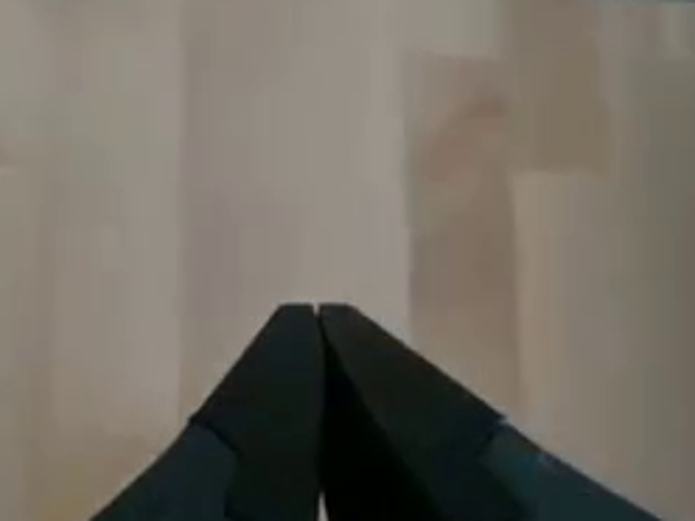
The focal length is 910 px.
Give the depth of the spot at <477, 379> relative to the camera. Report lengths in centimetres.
Roughly 37.8 centimetres.
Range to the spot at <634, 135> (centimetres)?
Roughly 41.8 centimetres.
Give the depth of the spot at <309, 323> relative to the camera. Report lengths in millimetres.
Roughly 98 millimetres.
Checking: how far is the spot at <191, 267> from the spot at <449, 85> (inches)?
Roughly 5.4 inches.
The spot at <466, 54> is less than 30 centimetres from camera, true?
No.
